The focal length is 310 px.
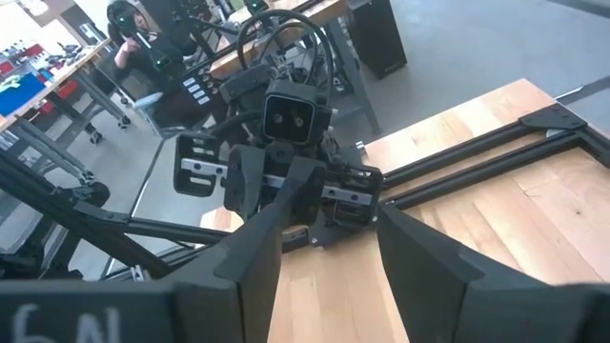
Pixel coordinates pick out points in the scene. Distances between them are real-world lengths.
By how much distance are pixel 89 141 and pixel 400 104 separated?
14.134ft

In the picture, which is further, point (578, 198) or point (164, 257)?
point (164, 257)

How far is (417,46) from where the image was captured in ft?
7.95

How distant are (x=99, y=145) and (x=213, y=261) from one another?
5256 millimetres

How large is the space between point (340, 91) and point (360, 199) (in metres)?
1.99

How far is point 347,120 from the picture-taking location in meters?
2.13

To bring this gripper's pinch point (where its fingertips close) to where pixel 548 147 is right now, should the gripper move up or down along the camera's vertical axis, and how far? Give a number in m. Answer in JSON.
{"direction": "up", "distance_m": 0.052}

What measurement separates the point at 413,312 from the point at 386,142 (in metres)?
0.57

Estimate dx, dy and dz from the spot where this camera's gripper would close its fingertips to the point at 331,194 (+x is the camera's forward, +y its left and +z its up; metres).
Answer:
(0.178, -0.015, -0.004)

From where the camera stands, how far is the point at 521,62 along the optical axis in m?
1.79

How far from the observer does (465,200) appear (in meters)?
0.47

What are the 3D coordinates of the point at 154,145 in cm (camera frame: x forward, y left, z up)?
(353.0, 167.5, 28.1)

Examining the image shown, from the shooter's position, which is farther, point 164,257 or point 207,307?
point 164,257

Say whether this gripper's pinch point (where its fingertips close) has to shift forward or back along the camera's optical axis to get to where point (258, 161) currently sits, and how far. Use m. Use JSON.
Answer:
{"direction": "forward", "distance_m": 0.139}

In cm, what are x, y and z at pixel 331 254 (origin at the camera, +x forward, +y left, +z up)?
(51.4, -4.6, -13.9)

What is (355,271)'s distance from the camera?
47.4 centimetres

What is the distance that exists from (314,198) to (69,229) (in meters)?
0.43

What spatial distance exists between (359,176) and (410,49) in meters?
2.50

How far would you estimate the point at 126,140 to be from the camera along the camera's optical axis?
4.12 metres

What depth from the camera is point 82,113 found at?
427.2 centimetres

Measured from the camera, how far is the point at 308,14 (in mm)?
1476

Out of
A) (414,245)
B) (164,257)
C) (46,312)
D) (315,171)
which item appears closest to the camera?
(46,312)

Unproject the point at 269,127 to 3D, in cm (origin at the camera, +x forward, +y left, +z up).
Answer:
(27.8, 3.0, 3.8)

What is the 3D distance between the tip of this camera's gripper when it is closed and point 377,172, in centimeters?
18.6

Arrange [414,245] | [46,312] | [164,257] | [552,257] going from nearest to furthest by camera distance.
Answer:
[46,312], [414,245], [552,257], [164,257]

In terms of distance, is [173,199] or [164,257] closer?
[164,257]

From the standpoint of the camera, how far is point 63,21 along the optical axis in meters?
3.88
